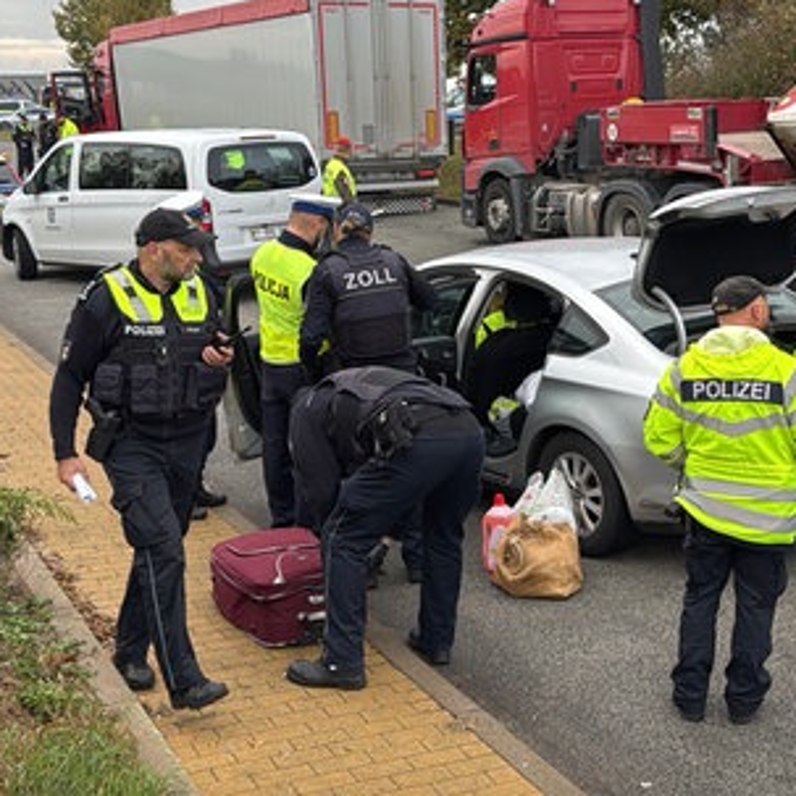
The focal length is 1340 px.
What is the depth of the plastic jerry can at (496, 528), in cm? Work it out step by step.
Edges: (499, 492), (491, 572)
Physical span ≈ 37.2 cm
Apparent span = √((499 - 491)² + (572 - 492)²) = 80 px
Depth = focal length × physical span / apparent span = 1340 × 37.2 / 80 = 623.1 cm
